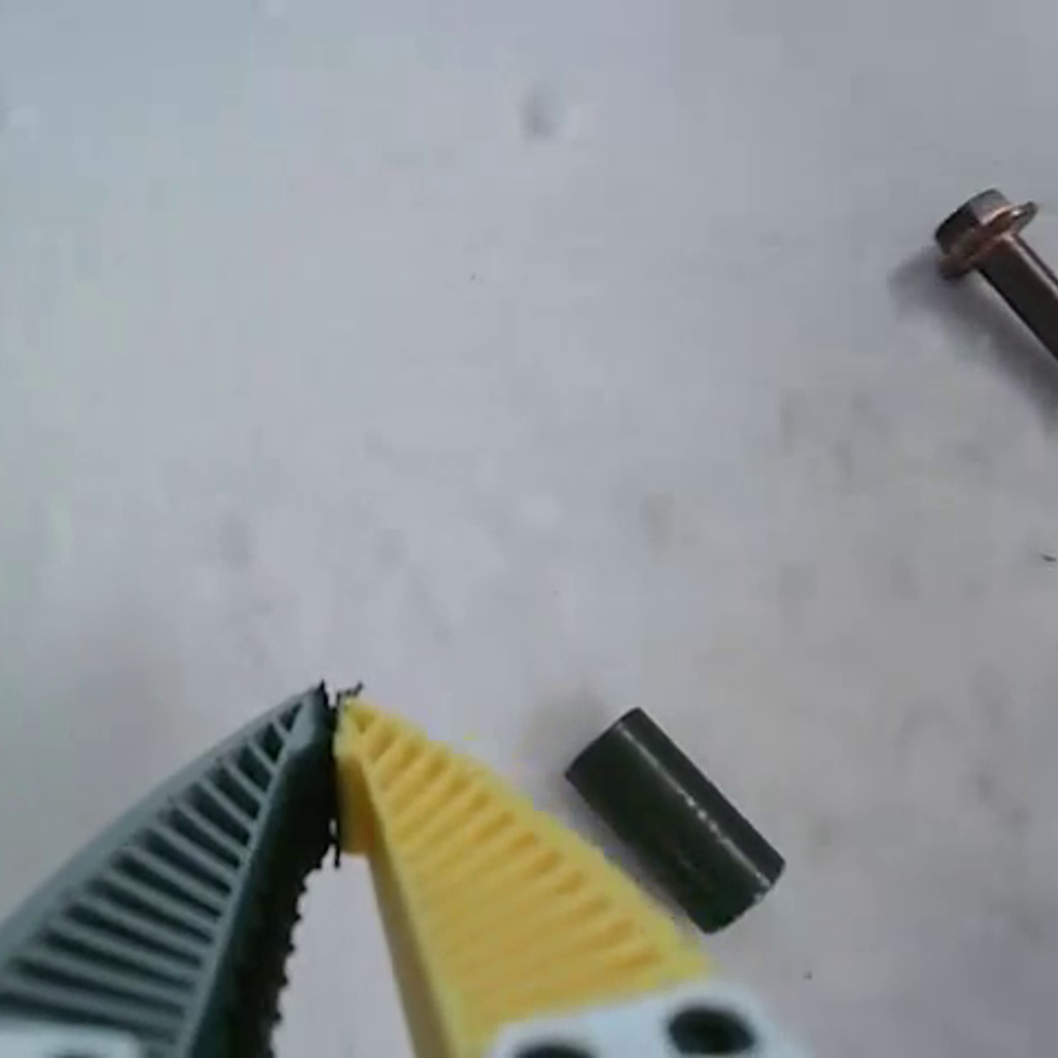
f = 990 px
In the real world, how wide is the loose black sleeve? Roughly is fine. Roughly 2 centimetres.
